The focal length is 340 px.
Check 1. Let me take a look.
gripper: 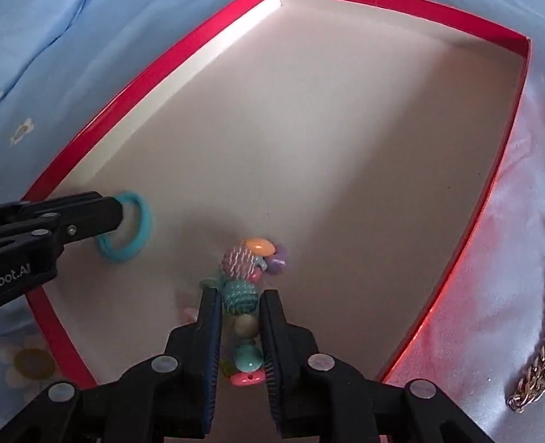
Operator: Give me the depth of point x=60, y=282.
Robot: 17 cm.
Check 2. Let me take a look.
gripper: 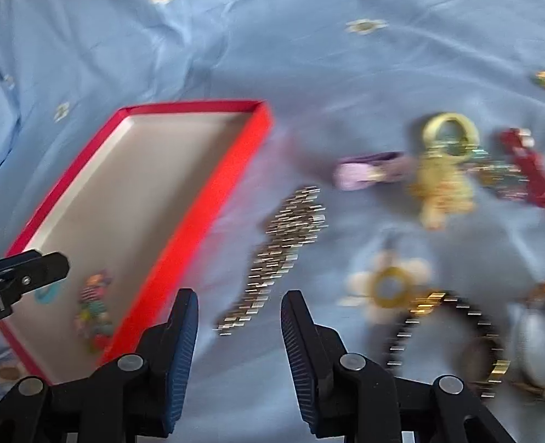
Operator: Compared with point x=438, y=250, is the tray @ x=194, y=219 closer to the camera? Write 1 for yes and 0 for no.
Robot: 0
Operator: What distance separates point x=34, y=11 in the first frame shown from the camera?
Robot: 44 cm.
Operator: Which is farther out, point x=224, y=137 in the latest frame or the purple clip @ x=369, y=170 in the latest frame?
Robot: Point x=224, y=137 in the latest frame.
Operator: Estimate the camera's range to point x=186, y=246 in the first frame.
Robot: 16 cm.
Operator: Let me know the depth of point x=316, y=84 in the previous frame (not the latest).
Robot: 19 cm.
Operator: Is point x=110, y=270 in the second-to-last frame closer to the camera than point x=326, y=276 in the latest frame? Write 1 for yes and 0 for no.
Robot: 1
